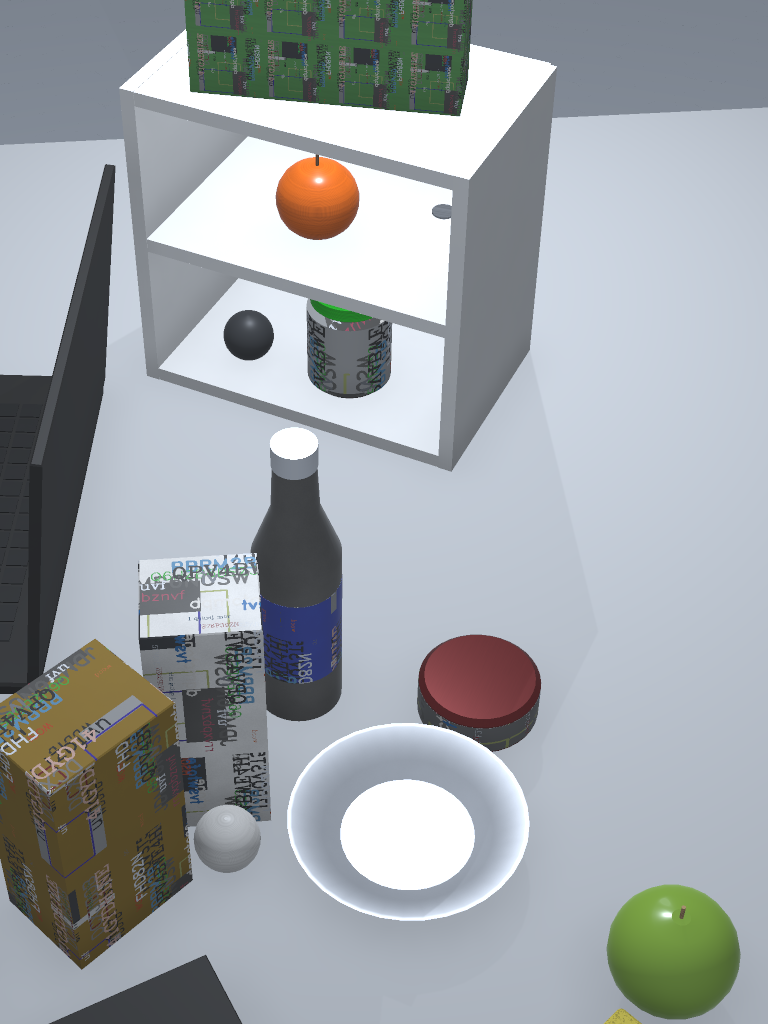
* **camera depth of the spot at [295, 516]:** 109.2 centimeters
* **the box at [91, 801] camera distance:** 97.5 centimeters
* **larger camera distance the spot at [40, 230] or the bottle at [299, 585]:** the spot at [40, 230]
* **estimated depth of the can at [480, 690]:** 118.5 centimeters
* **the spot at [426, 672] range from camera:** 119.6 centimeters
